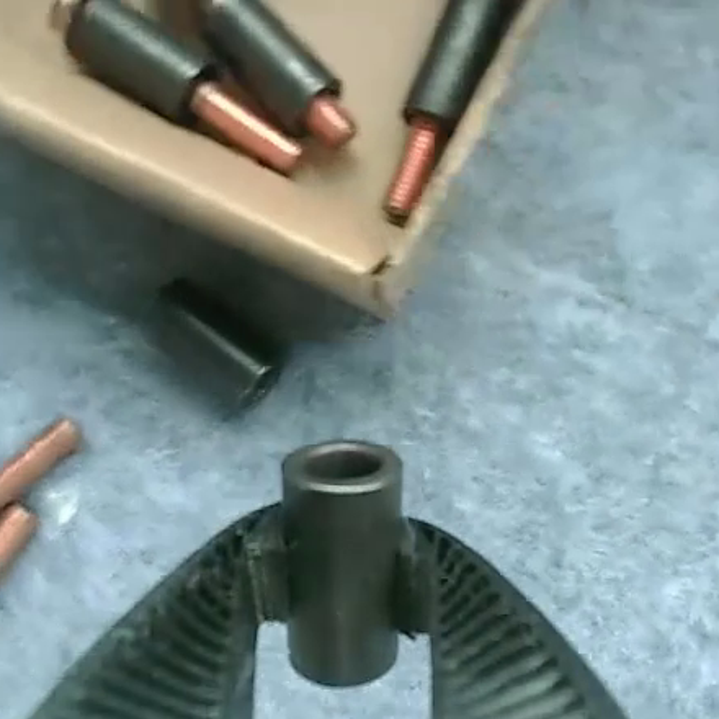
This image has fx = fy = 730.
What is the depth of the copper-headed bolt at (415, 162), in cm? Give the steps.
Real size: about 2.6 cm
Edge pixels: (397, 222), (430, 117)
Size in the image = sqrt((430 - 397)^2 + (222 - 117)^2) = 110 px
Depth = focal length * real size / size in the image = 730 * 2.6 / 110 = 17.3 cm
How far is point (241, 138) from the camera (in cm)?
18.9
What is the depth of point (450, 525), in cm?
18.9
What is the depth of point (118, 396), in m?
0.200
